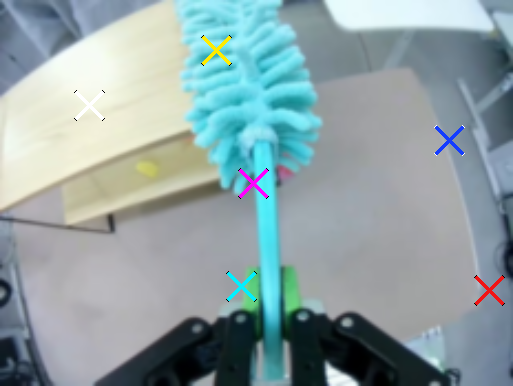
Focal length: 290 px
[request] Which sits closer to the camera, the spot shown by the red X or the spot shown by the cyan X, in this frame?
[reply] the spot shown by the cyan X
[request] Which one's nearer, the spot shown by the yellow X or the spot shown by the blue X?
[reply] the spot shown by the yellow X
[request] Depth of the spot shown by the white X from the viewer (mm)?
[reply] 281 mm
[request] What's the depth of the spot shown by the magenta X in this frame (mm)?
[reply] 595 mm
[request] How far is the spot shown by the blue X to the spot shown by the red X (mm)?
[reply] 912 mm
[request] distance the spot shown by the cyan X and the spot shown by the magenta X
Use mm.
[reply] 212 mm
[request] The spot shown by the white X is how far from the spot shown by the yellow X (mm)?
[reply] 221 mm
